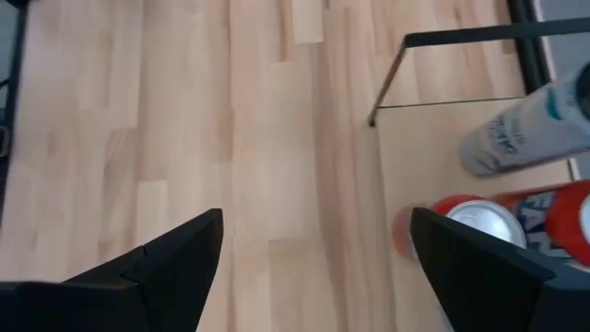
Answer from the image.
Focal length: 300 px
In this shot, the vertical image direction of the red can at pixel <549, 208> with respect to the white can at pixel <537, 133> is down.
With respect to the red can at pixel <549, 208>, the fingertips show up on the left side of the frame.
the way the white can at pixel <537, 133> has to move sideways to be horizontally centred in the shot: left.
